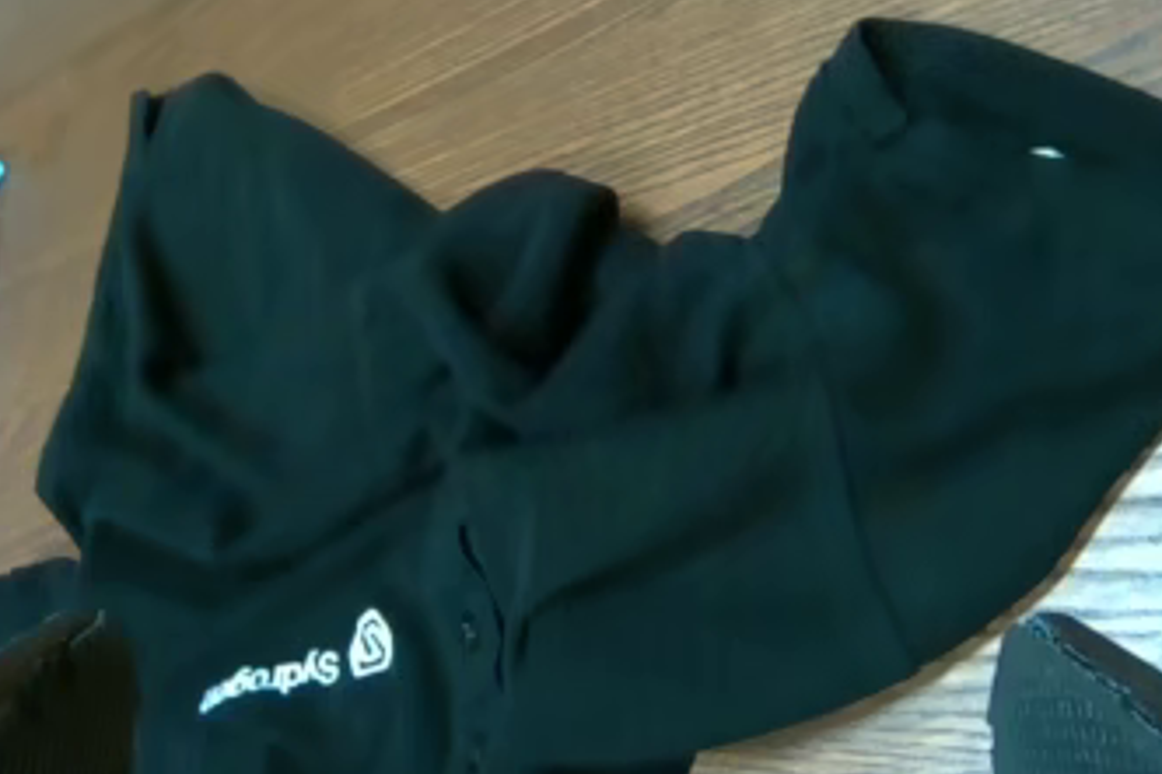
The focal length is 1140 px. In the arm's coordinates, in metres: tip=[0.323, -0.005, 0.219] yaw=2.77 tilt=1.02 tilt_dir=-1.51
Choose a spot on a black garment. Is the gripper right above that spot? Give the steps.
Black garment: at (684, 471)
Spot straight below the gripper: (1111, 762)
Gap right in the image ≈ -0.083 m
Gap up in the image ≈ 0.071 m
Image right, in the arm's axes = (cos(yaw), sin(yaw)) = (cos(2.77), sin(2.77)) = (-0.932, 0.363)
Image up, in the arm's axes = (-sin(yaw), cos(yaw)) = (-0.363, -0.932)
Move = gap right × image right + gap up × image up = -0.083 × (-0.932, 0.363) + 0.071 × (-0.363, -0.932) = (0.052, -0.096) m
Goal = tip + move = (0.323, -0.005) + (0.052, -0.096) = (0.375, -0.101) m
Distance to move = √(0.052² + (-0.096)²) = 0.109 m
Lined up (within 0.02 m)? 0.109 ≥ 0.02, so no
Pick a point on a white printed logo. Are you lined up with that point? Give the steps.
White printed logo: at (285, 677)
Spot straight below the gripper: (1111, 762)
Gap right in the image ≈ -0.272 m
Gap up in the image ≈ 0.032 m
Image right, in the arm's axes = (cos(yaw), sin(yaw)) = (cos(2.77), sin(2.77)) = (-0.932, 0.363)
Image up, in the arm's axes = (-sin(yaw), cos(yaw)) = (-0.363, -0.932)
Move = gap right × image right + gap up × image up = -0.272 × (-0.932, 0.363) + 0.032 × (-0.363, -0.932) = (0.242, -0.129) m
Goal = tip + move = (0.323, -0.005) + (0.242, -0.129) = (0.565, -0.134) m
Distance to move = √(0.242² + (-0.129)²) = 0.274 m
Lined up (within 0.02 m)? 0.274 ≥ 0.02, so no
